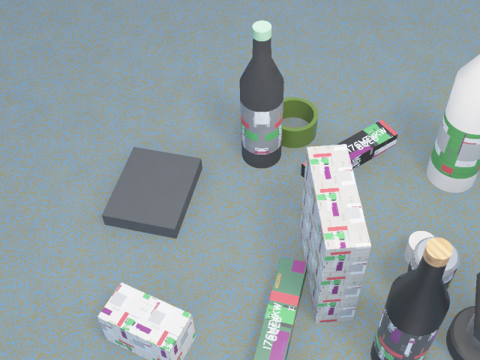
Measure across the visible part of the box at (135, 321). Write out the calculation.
Actual span ≈ 14.3 cm
Opposite edges: (104, 307), (190, 346)
Span in pixels = √((190 - 104)² + (346 - 307)²) = 94 px
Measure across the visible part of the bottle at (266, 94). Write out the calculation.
Actual span ≈ 7.3 cm
Opposite edges: (240, 94), (283, 94)
Span in pixels = 283 - 240 = 43 px
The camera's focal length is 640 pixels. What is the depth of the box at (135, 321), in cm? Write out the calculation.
Depth = focal length · actual span / span in pixels = 640 · 14.3 / 94 = 97.4 cm
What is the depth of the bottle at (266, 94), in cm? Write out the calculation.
Depth = focal length · actual span / span in pixels = 640 · 7.3 / 43 = 108.7 cm
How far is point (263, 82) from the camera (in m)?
1.05
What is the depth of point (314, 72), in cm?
137.3
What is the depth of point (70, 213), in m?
1.15
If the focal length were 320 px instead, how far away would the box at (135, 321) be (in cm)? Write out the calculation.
Depth = focal length · actual span / span in pixels = 320 · 14.3 / 94 = 48.7 cm
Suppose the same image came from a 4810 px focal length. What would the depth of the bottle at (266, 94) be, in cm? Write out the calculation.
Depth = focal length · actual span / span in pixels = 4810 · 7.3 / 43 = 816.6 cm
